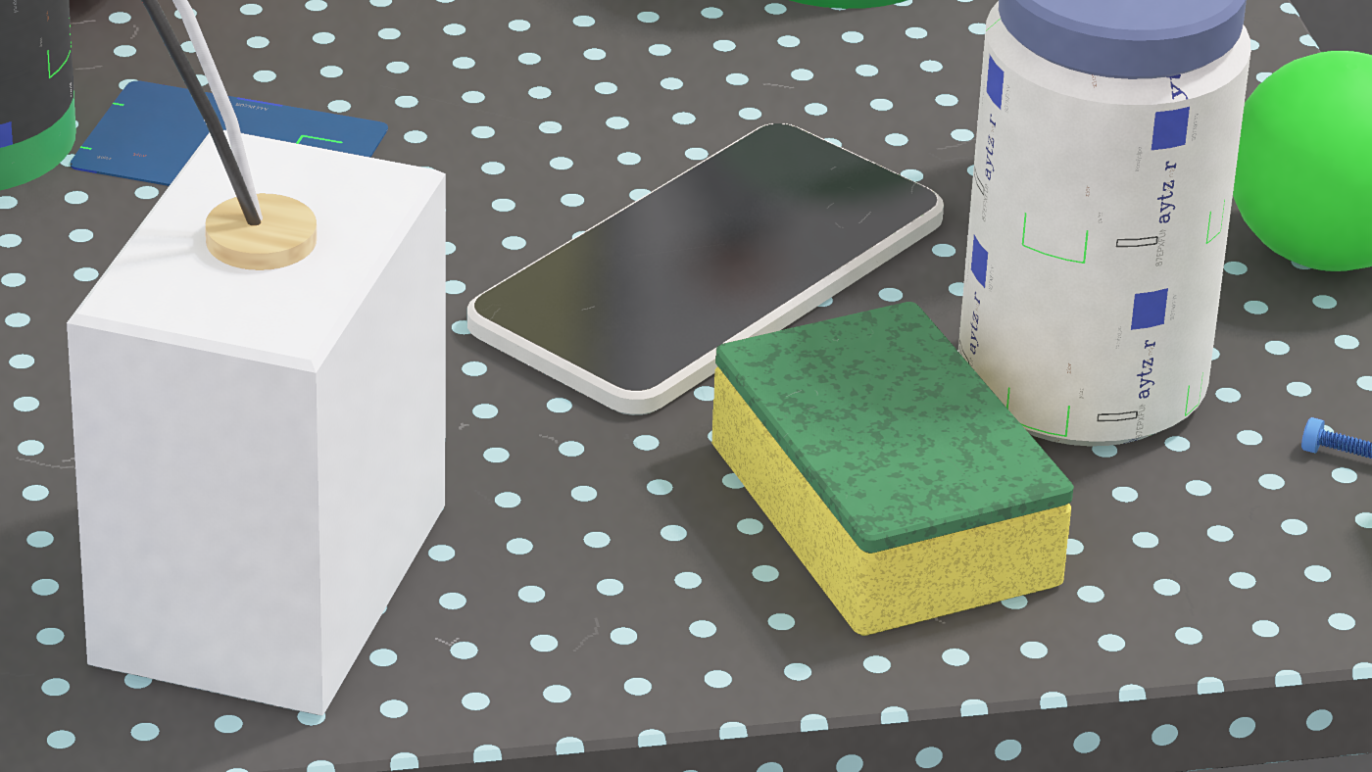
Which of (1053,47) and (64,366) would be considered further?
(64,366)

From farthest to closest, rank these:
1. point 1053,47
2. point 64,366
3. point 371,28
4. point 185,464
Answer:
point 371,28, point 64,366, point 1053,47, point 185,464

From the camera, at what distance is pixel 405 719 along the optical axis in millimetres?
1086

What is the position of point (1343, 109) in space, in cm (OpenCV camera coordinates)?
(19.0, -8.0, 123.1)

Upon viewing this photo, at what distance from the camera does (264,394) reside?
3.379ft

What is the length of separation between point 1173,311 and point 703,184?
17.9 cm

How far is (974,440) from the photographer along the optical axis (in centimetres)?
113.6

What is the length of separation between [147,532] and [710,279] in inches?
9.31

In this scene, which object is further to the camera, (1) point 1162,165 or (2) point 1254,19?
(2) point 1254,19

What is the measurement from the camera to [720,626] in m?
1.121

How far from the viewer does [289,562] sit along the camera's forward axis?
1.057m

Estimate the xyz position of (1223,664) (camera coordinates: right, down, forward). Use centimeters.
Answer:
(14.1, 7.3, 111.5)

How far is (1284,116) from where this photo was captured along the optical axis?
1238 mm

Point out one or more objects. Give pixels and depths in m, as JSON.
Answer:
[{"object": "phone", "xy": [704, 266], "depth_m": 1.247}, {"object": "ball", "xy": [1310, 161], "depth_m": 1.231}]

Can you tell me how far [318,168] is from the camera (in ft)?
3.587

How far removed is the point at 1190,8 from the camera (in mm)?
1125

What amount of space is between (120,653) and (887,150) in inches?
13.39

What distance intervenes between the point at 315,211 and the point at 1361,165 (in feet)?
1.075
